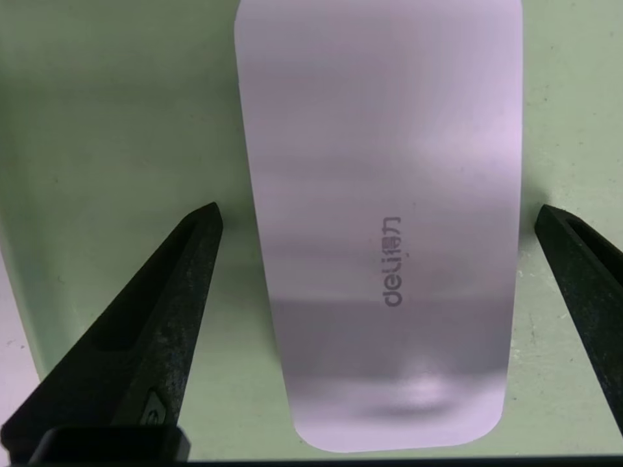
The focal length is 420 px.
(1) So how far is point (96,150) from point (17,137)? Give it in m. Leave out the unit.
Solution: 0.023
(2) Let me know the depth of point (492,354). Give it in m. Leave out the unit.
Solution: 0.104
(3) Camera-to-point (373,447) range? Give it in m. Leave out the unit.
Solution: 0.122
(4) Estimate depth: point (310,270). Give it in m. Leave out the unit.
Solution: 0.098
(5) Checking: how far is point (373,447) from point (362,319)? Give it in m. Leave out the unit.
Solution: 0.047
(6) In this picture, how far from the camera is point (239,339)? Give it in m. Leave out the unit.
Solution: 0.142
